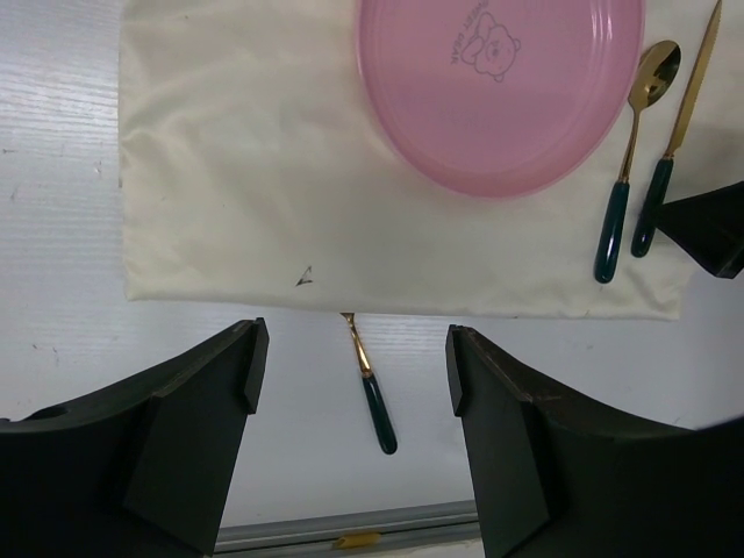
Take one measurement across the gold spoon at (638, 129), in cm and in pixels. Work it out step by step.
Actual span ≈ 17.8 cm
Edges: (594, 274), (666, 41)
Apparent span = √((666 - 594)² + (274 - 41)²) = 244 px
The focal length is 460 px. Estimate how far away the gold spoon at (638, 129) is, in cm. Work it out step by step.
Distance from the camera = focal length × actual span / apparent span = 460 × 17.8 / 244 = 33.6 cm
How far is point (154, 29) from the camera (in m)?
0.255
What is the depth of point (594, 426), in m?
0.069
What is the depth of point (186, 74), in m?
0.265
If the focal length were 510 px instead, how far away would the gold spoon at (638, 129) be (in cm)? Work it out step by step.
Distance from the camera = focal length × actual span / apparent span = 510 × 17.8 / 244 = 37.2 cm
